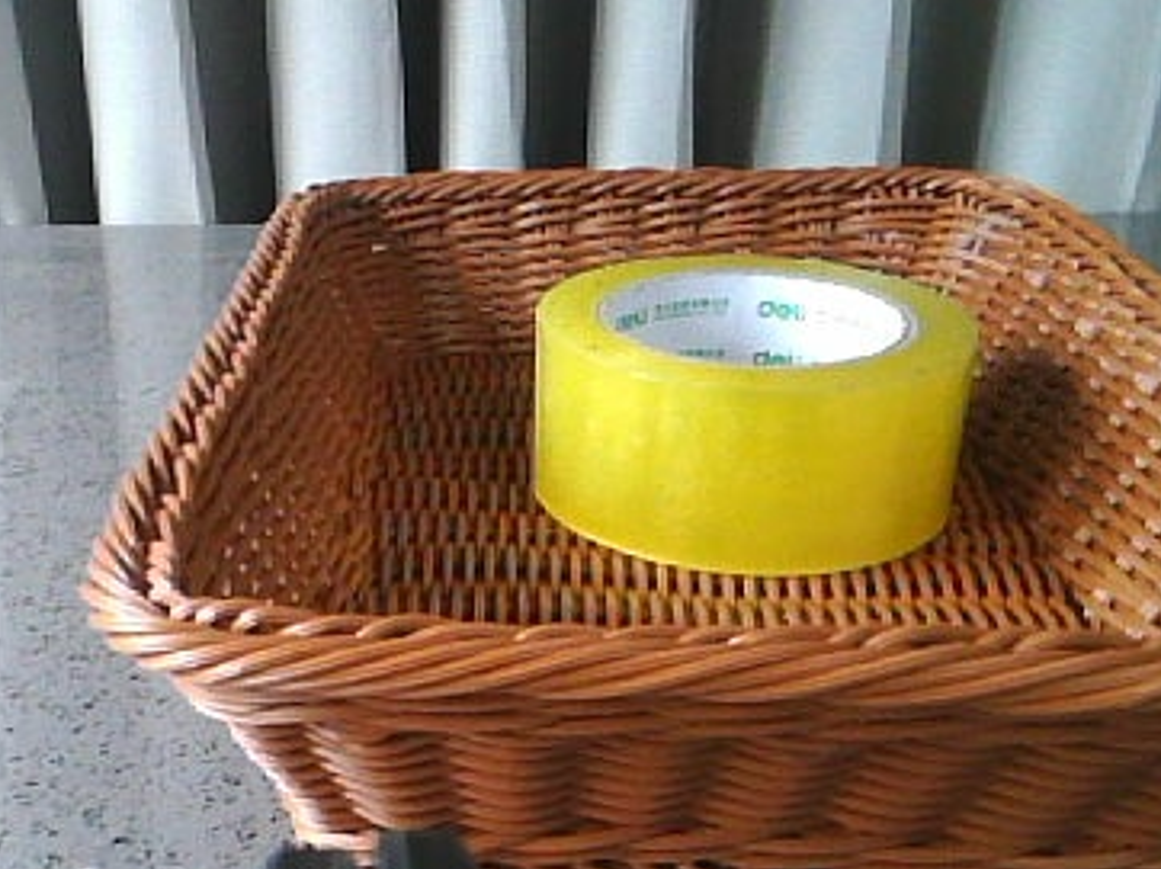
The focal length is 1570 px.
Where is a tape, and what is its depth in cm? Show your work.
Position in the image: (742, 412)
Edge pixels: (537, 415), (963, 415)
Span in the image = 963 - 537 = 426 px
Physical span ≈ 10.8 cm
Distance from the camera = focal length × physical span / span in the image = 1570 × 10.8 / 426 = 39.8 cm
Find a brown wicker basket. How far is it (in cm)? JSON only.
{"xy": [1085, 707], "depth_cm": 23.8}
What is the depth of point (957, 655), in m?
0.242
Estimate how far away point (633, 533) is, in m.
0.401
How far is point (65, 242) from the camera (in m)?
0.742
